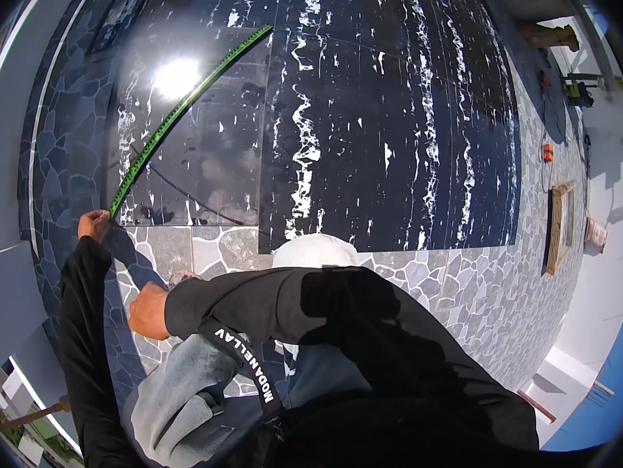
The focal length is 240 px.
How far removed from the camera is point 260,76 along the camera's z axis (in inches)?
18.98

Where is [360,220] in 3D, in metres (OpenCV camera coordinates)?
(0.129, -0.036, 0.625)

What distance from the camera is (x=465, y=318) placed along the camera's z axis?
0.88m

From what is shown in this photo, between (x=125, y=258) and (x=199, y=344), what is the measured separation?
1.119 feet

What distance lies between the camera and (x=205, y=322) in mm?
246

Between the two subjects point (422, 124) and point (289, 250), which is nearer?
point (289, 250)

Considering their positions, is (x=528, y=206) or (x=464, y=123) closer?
(x=464, y=123)

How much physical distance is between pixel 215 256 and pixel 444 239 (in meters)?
0.70

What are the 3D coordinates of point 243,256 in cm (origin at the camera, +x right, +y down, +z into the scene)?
(-16.6, 5.4, 56.9)

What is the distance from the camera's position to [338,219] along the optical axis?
603 mm

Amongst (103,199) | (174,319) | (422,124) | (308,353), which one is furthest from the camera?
(422,124)

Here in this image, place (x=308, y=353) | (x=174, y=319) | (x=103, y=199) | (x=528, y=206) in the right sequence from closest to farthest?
(x=174, y=319)
(x=308, y=353)
(x=103, y=199)
(x=528, y=206)

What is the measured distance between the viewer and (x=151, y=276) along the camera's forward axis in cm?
51.5

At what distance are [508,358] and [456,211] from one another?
1.71m

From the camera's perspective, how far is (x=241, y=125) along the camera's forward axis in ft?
1.63

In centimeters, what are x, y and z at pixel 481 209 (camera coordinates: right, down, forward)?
(65.9, -9.4, 76.1)

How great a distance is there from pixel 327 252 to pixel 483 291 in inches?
38.29

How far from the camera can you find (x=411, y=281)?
73.2cm

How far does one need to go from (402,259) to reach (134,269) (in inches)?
30.03

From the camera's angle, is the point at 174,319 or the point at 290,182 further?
the point at 290,182

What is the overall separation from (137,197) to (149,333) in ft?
1.18

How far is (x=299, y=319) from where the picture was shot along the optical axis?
10.03 inches

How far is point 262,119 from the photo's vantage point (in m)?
0.51
